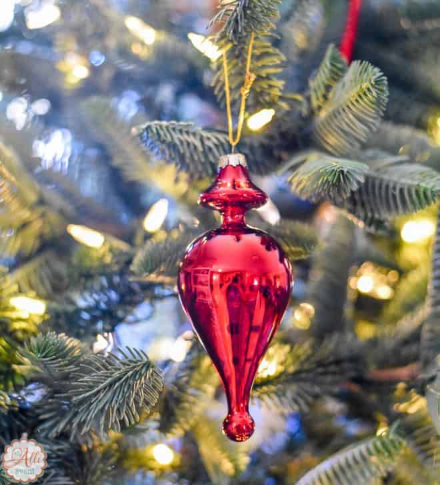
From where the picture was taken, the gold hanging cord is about 14.7 inches away.
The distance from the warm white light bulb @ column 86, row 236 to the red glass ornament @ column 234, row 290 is 5.5 inches.
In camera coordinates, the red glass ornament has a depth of 13.4 inches.
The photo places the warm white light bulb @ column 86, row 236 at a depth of 17.6 inches.
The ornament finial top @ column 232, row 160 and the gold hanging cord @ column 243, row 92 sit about 1.4 inches from each other.
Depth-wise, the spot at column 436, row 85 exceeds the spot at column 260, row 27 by 4.9 inches.
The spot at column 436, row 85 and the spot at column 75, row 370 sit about 11.3 inches from each other.
